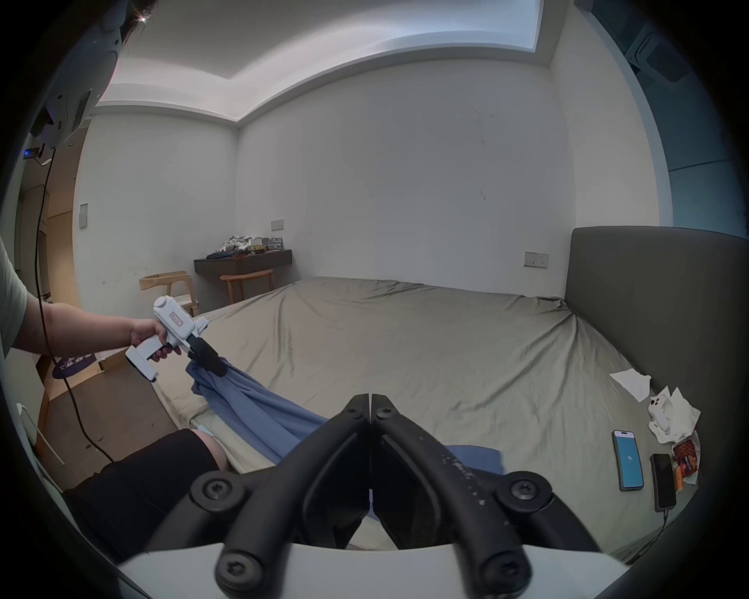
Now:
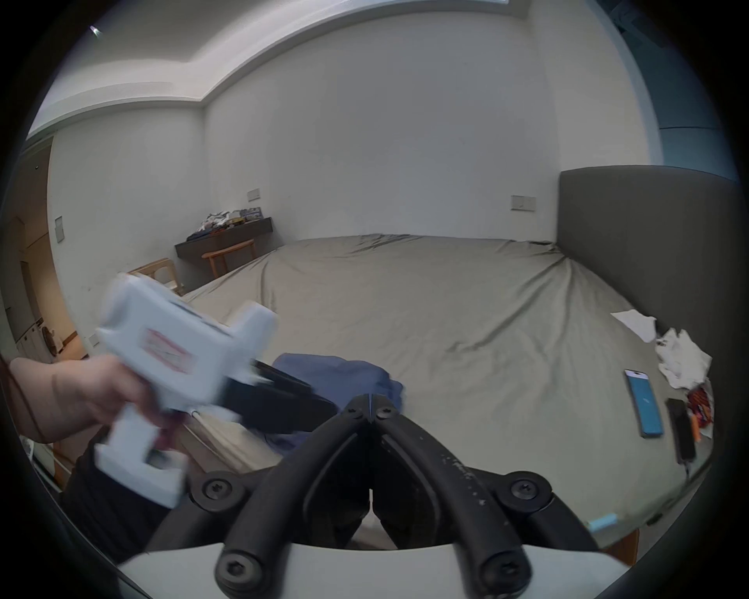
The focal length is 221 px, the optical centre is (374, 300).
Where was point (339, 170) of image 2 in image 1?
[362, 216]
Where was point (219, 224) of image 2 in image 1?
[240, 248]
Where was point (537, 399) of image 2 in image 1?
[524, 457]
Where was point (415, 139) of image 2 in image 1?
[437, 193]
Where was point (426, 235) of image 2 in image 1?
[440, 288]
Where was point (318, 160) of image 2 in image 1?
[344, 203]
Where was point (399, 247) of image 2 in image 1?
[412, 297]
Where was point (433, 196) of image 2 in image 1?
[449, 250]
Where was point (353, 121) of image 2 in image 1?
[380, 170]
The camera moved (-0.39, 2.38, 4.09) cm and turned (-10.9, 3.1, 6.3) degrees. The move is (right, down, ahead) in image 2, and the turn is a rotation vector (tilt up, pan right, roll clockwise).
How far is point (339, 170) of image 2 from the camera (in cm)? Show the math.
Same point in image 1: (362, 216)
Lens distortion: too large to triangulate
Estimated depth ≈ 140.5 cm
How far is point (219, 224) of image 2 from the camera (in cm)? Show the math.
Same point in image 1: (240, 248)
Lens distortion: too large to triangulate
Estimated depth ≈ 157.2 cm
